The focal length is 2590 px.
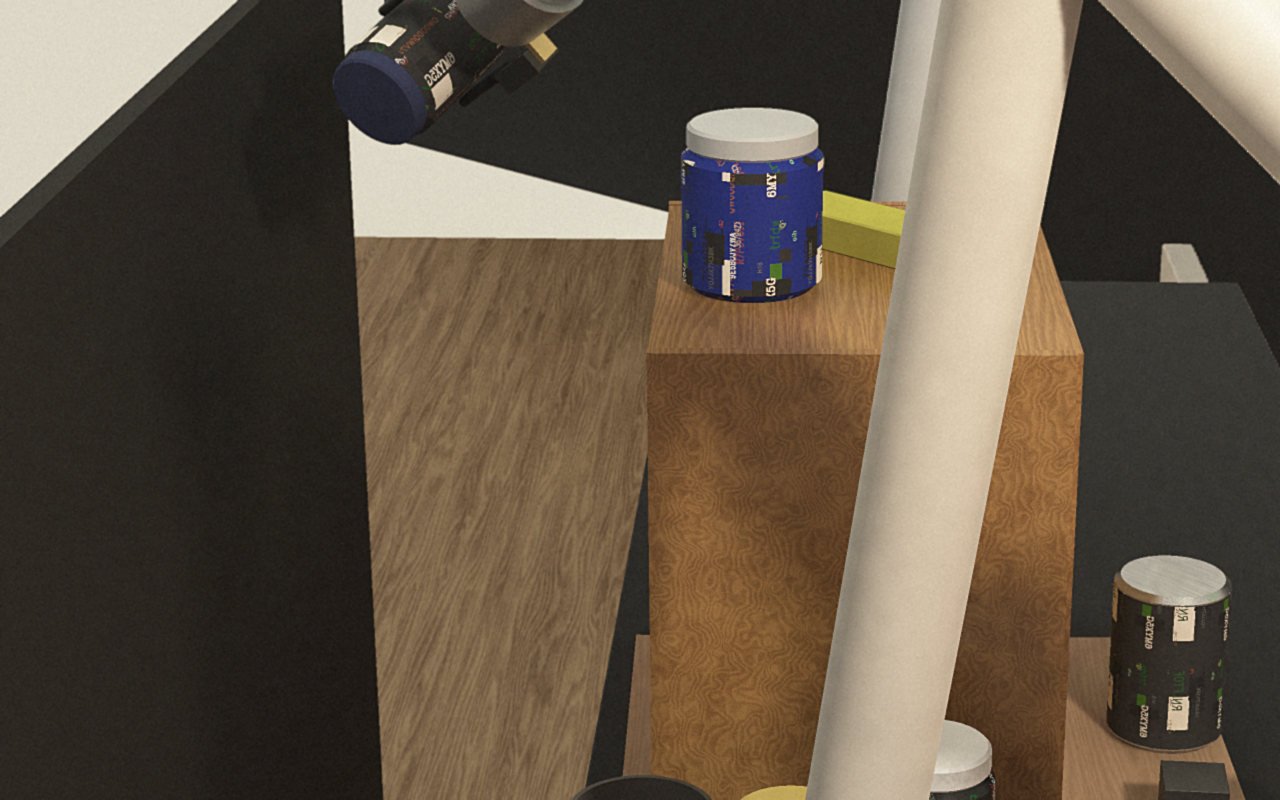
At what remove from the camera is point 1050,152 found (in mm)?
1082

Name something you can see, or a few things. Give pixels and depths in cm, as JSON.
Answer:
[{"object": "jar", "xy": [752, 205], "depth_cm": 150.1}]

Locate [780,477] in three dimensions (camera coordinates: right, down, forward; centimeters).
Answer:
(7.9, 4.4, 146.4)

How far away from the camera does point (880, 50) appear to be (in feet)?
18.76

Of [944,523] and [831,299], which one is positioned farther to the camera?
[831,299]

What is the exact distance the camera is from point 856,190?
5.87 meters

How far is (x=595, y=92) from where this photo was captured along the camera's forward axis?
641.5 centimetres

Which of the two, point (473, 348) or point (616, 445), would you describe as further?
point (473, 348)

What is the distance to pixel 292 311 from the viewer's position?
236.0 cm

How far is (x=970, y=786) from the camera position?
1407mm

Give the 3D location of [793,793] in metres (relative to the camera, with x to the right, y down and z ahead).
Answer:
(0.084, 0.217, 1.425)

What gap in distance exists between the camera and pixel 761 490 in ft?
4.81

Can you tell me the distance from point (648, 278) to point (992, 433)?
470.6 cm

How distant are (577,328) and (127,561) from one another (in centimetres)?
370.7

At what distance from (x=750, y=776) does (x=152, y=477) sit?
565 millimetres

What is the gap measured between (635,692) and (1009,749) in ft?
1.06

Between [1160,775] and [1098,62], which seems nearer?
[1160,775]

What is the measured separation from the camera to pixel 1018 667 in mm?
1497
